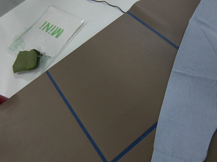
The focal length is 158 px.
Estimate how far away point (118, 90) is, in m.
0.51
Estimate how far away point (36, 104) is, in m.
0.55
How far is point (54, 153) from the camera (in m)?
0.46
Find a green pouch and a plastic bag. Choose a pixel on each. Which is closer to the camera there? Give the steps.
Green pouch: at (27, 60), depth ≈ 72.6 cm
Plastic bag: at (54, 30), depth ≈ 83.3 cm
Depths: 72.6 < 83.3
Closer: green pouch
